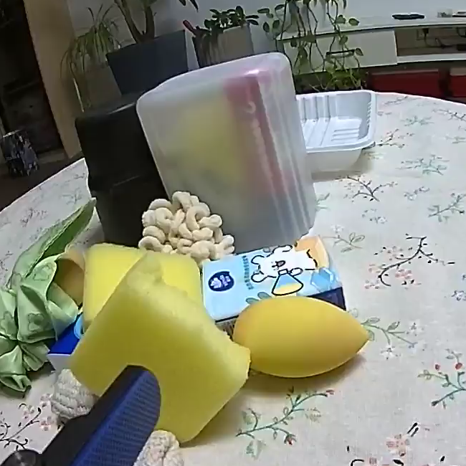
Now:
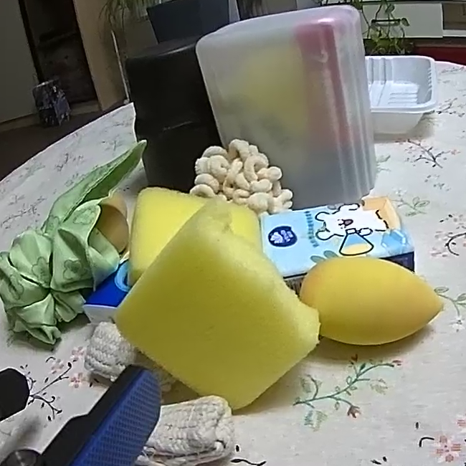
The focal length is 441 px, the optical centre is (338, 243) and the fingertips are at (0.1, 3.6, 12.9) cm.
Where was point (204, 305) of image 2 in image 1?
[142, 350]
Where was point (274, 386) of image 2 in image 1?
[215, 420]
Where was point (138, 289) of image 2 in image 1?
[86, 340]
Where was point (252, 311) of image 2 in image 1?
[185, 354]
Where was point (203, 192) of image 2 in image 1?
[150, 243]
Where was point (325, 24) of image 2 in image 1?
[252, 76]
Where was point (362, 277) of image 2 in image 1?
[288, 315]
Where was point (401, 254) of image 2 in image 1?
[329, 290]
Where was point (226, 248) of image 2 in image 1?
[155, 299]
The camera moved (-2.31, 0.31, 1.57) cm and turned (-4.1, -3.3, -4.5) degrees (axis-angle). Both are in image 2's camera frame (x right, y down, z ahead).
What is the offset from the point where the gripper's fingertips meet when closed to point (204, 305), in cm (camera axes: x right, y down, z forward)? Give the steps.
Match in image 1: (142, 350)
Lens distortion: too large to triangulate
Depth ≈ 14.7 cm
Right of the camera ≈ -4.7 cm
Down from the camera ≈ 2.1 cm
From the fingertips = (right, down, depth) − fingertips = (-4.7, 2.1, 14.7) − (0.1, 3.6, 12.9) = (-4.8, -1.5, 1.8) cm
Would the fingertips close on that exact spot? no
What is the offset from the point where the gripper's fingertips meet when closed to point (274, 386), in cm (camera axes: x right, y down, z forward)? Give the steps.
Match in image 1: (215, 420)
Lens distortion: too large to triangulate
Depth ≈ 18.4 cm
Right of the camera ≈ -2.8 cm
Down from the camera ≈ 6.2 cm
From the fingertips = (right, down, depth) − fingertips = (-2.8, 6.2, 18.4) − (0.1, 3.6, 12.9) = (-2.9, 2.6, 5.5) cm
Would the fingertips close on that exact spot? no
